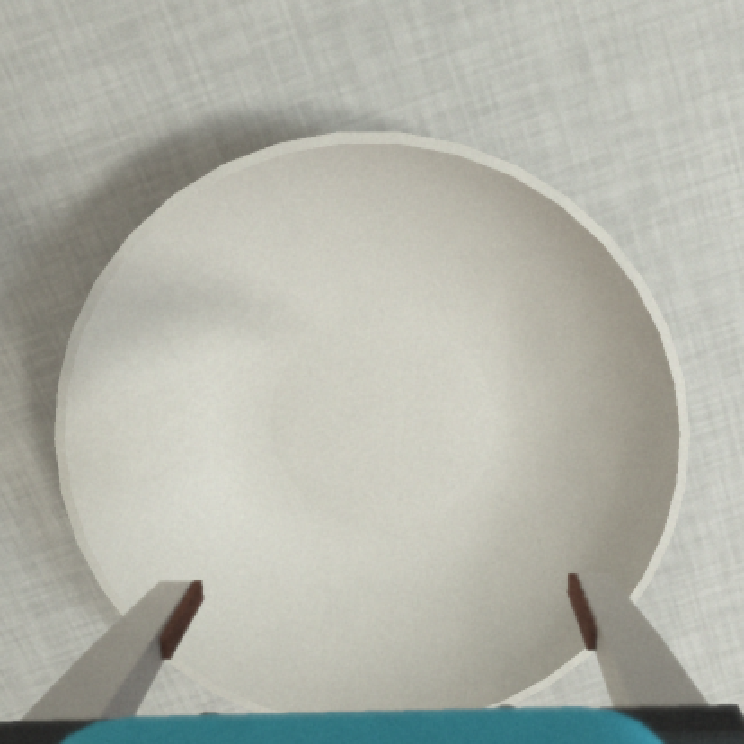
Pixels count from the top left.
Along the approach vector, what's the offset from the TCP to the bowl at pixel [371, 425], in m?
Approx. 0.130 m.

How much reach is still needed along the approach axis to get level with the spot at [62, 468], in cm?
Approx. 9.0 cm.

